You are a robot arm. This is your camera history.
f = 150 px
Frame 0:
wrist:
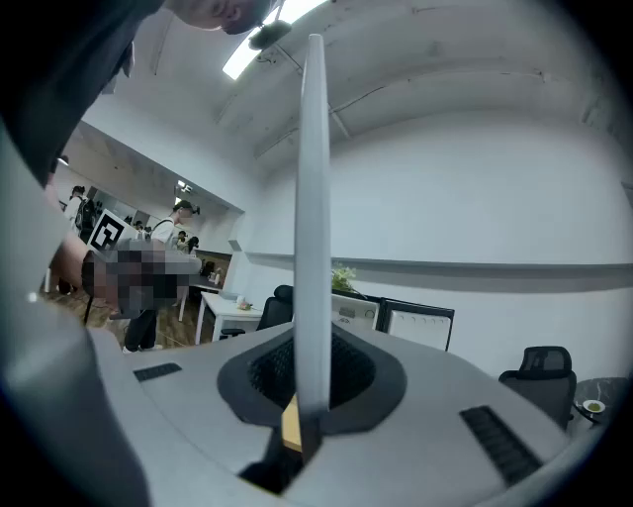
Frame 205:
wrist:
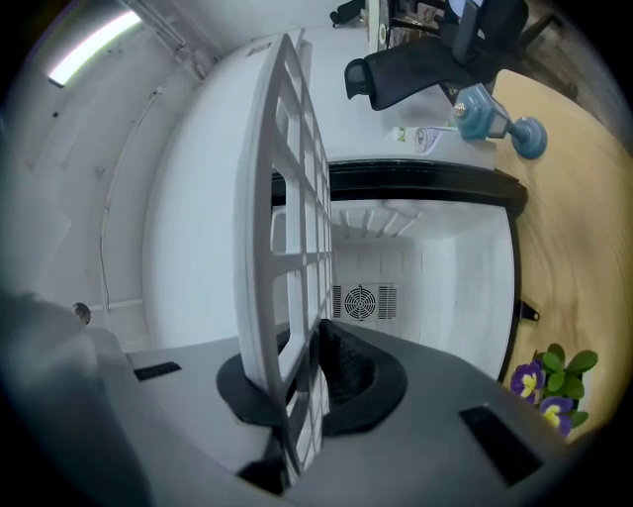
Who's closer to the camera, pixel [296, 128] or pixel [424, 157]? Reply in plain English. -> Of pixel [424, 157] and pixel [296, 128], the one nearer the lens is pixel [296, 128].
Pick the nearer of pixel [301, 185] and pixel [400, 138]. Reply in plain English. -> Of pixel [301, 185] and pixel [400, 138], the lower depth value goes to pixel [301, 185].
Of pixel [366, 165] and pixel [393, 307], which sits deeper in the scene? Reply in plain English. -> In terms of distance to the camera, between pixel [366, 165] and pixel [393, 307] the larger belongs to pixel [393, 307].
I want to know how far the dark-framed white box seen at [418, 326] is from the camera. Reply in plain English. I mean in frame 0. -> The estimated depth of the dark-framed white box seen at [418, 326] from the camera is 1.4 ft.
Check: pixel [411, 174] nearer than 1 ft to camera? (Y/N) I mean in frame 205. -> Y
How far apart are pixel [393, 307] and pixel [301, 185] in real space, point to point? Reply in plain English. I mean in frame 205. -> The distance separating pixel [393, 307] and pixel [301, 185] is roughly 1.3 ft.
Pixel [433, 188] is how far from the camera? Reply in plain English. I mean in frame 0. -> The distance between the camera and pixel [433, 188] comes out to 3.0 ft.
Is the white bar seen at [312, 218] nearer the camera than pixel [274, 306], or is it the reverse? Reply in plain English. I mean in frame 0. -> Out of the white bar seen at [312, 218] and pixel [274, 306], closest to the camera is the white bar seen at [312, 218].
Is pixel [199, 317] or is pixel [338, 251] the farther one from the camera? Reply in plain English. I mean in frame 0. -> Between pixel [199, 317] and pixel [338, 251], the more distant from the lens is pixel [199, 317].
